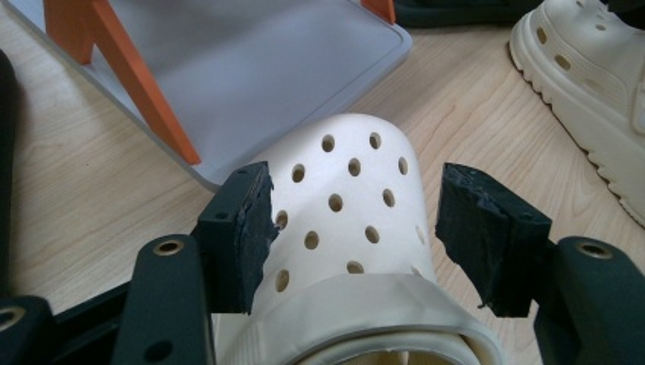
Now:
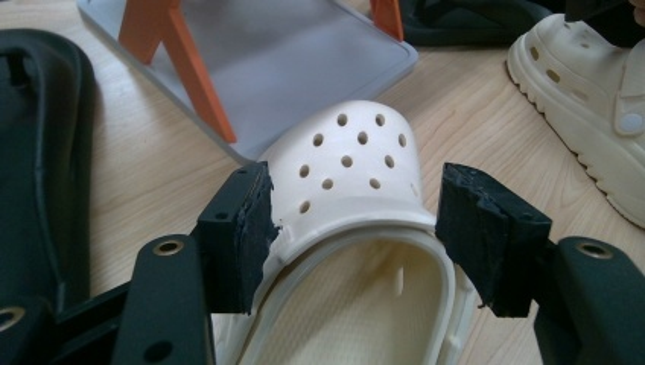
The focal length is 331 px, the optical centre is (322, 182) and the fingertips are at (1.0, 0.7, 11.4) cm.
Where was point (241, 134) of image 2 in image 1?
[205, 153]
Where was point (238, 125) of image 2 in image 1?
[200, 141]
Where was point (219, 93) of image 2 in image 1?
[172, 101]
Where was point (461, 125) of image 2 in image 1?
[462, 123]
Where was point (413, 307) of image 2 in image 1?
out of view
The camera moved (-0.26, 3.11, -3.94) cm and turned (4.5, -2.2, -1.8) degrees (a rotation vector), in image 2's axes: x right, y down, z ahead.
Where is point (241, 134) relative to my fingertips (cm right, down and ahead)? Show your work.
In image 1: (205, 153)
Lens distortion: small
Corrected for the turn = (205, 153) rotated by (-4.5, 2.2, 1.8) degrees = (220, 176)
Disparity in y = 176 − 134 = 42 px
Pixels from centre = 176 − 182 = -6 px
Depth = (focal length × move down − pixels from centre × move ahead) ÷ disparity = (331 × 3.11 − (-6) × (-3.94)) ÷ 42 = (1029.41 − 23.64) ÷ 42 = 1005.77 ÷ 42 = 23.9 cm
Right of the camera = (x − centre x) × depth ÷ focal length = (241 − 322) × 23.9 ÷ 331 = -5.8 cm
Down from the camera = (y − centre y) × depth ÷ focal length = (134 − 182) × 23.9 ÷ 331 = -3.5 cm
From the fingertips = (right, down, depth) − fingertips = (-5.8, -3.5, 23.9) − (1.0, 0.7, 11.4) = (-6.8, -4.2, 12.5) cm
If I closed now, would that point be between the fingertips? no
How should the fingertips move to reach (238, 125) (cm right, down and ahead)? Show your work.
In image 1: (200, 141)
Lens distortion: small
Corrected for the turn = (200, 141) rotated by (-4.5, 2.2, 1.8) degrees = (216, 164)
Disparity in y = 164 − 125 = 39 px
Pixels from centre = 164 − 182 = -18 px
Depth = (focal length × move down − pixels from centre × move ahead) ÷ disparity = (331 × 3.11 − (-18) × (-3.94)) ÷ 39 = (1029.41 − 70.92) ÷ 39 = 958.49 ÷ 39 = 24.6 cm
Right of the camera = (x − centre x) × depth ÷ focal length = (238 − 322) × 24.6 ÷ 331 = -6.2 cm
Down from the camera = (y − centre y) × depth ÷ focal length = (125 − 182) × 24.6 ÷ 331 = -4.2 cm
From the fingertips = (right, down, depth) − fingertips = (-6.2, -4.2, 24.6) − (1.0, 0.7, 11.4) = (-7.2, -4.9, 13.2) cm
If I closed now, would that point be between the fingertips? no
